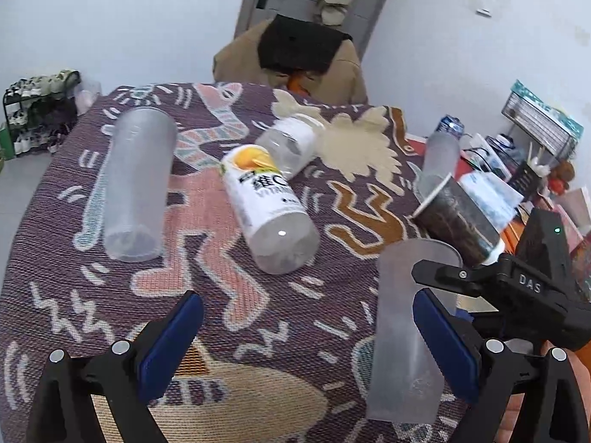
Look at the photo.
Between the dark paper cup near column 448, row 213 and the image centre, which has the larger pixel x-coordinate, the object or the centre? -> the object
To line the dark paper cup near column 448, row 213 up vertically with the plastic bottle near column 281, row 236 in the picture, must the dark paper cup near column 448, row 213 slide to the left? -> yes
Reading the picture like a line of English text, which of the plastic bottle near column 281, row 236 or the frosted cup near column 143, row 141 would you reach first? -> the frosted cup
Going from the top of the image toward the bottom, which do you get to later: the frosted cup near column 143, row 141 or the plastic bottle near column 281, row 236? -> the plastic bottle
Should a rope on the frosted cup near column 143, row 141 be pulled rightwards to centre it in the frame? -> yes
